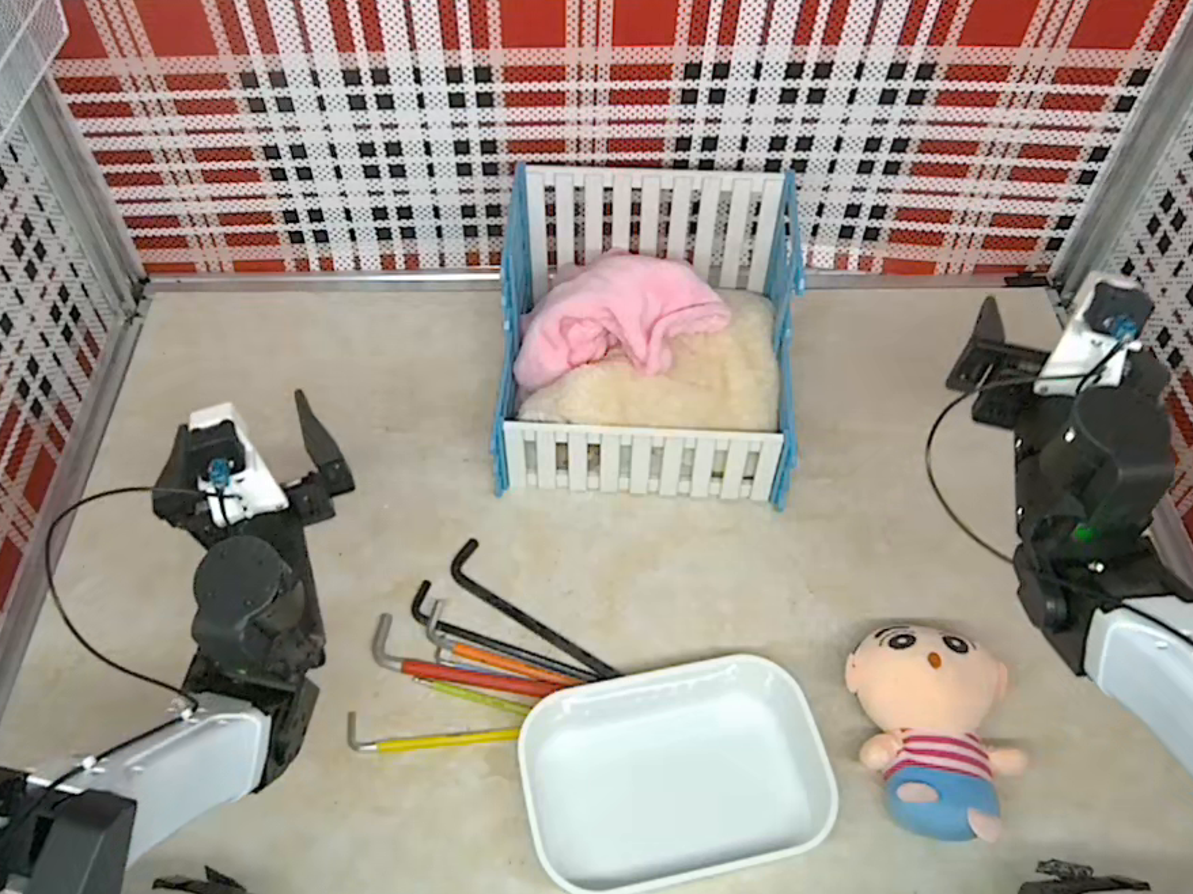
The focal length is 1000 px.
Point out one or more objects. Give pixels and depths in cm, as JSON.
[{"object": "red hex key", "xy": [383, 624], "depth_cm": 94.2}, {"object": "orange hex key", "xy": [430, 628], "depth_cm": 93.2}, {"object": "small black hex key", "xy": [423, 591], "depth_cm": 96.7}, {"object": "blue white toy crib", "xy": [647, 310], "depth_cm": 98.8}, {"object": "cream fleece mattress", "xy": [735, 371], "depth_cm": 103.2}, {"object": "yellow hex key", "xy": [472, 735], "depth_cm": 87.5}]
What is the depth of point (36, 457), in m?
1.08
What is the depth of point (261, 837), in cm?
83.2
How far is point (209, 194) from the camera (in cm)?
119.5
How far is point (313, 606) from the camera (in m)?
0.71
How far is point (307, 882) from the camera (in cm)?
81.2
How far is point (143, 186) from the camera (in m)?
1.18
